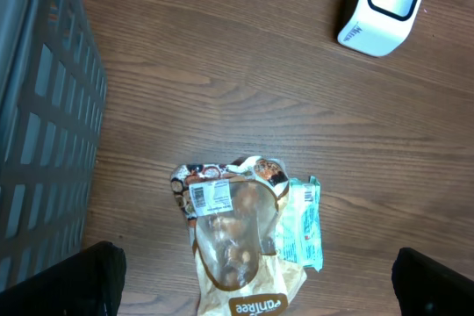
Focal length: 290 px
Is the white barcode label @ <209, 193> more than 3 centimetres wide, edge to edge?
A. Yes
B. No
A. Yes
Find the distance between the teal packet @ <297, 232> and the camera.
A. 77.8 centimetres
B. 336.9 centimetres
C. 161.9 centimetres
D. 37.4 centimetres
D. 37.4 centimetres
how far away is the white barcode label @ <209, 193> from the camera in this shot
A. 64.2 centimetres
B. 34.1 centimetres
B. 34.1 centimetres
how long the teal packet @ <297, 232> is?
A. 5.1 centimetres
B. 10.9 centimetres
B. 10.9 centimetres
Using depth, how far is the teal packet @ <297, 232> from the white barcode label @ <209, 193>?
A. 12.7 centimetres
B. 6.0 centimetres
A. 12.7 centimetres
